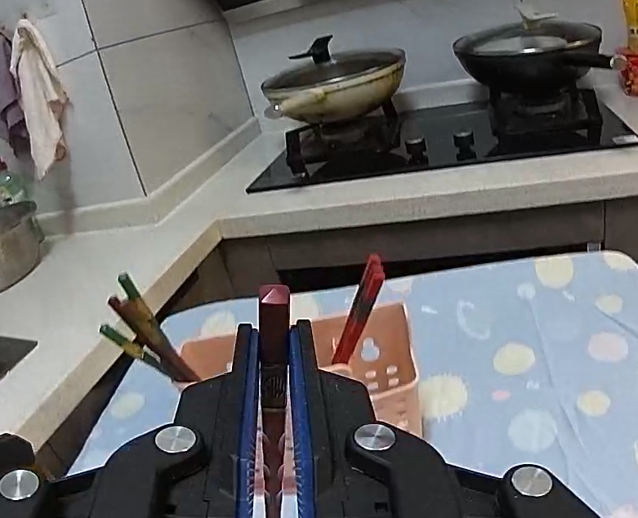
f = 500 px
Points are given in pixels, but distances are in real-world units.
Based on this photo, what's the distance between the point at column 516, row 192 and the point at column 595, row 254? approx. 18.0cm
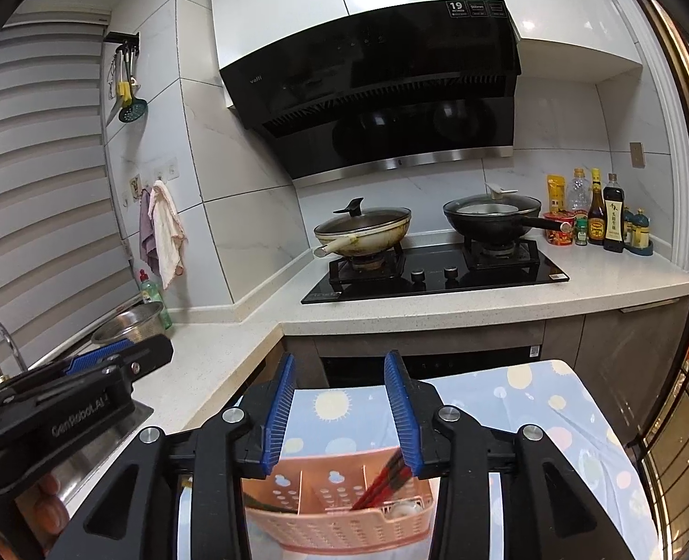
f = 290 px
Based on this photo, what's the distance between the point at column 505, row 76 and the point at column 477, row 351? approx. 80.2cm
